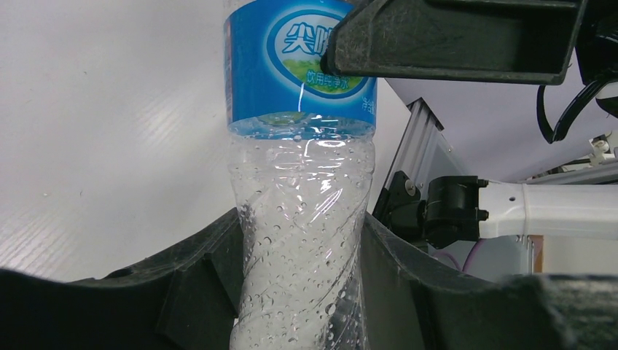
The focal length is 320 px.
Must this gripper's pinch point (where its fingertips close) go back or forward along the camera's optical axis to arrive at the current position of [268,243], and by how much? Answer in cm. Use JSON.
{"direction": "back", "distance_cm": 3.5}

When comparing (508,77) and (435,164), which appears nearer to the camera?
(508,77)

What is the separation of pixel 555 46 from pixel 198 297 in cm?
13.8

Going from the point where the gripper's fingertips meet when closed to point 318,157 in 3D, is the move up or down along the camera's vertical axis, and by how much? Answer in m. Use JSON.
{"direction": "up", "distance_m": 0.024}

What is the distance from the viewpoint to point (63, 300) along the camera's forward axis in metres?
0.042

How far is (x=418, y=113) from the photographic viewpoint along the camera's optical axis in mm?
670

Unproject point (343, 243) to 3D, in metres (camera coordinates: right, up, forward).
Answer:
(0.011, -0.024, 0.117)

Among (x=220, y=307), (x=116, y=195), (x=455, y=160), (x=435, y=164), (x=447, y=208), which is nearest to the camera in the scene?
(x=220, y=307)

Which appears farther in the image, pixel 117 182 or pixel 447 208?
pixel 447 208

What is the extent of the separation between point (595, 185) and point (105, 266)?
525 millimetres

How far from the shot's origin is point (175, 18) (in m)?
0.370

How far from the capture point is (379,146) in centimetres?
55.8

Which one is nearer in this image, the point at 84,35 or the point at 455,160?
the point at 84,35

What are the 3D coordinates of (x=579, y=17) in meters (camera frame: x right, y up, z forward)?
(0.088, 0.053, 0.103)

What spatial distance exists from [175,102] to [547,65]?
33.5 cm

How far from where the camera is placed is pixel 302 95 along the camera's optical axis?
4.09 inches

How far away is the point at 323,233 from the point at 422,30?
0.075m

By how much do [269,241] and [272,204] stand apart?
0.014 metres

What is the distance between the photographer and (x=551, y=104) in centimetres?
59.4

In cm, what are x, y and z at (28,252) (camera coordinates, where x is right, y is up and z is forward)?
(-22.1, -5.7, 24.2)

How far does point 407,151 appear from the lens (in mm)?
606

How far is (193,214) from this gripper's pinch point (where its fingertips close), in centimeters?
21.6

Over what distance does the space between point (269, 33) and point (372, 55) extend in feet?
0.112

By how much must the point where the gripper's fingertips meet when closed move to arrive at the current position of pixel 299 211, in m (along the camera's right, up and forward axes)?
(0.000, 0.005, -0.037)

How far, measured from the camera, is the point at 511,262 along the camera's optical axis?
78.9 centimetres

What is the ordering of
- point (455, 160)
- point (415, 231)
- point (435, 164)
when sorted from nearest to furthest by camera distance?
point (415, 231) → point (435, 164) → point (455, 160)

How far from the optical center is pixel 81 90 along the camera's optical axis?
292 millimetres
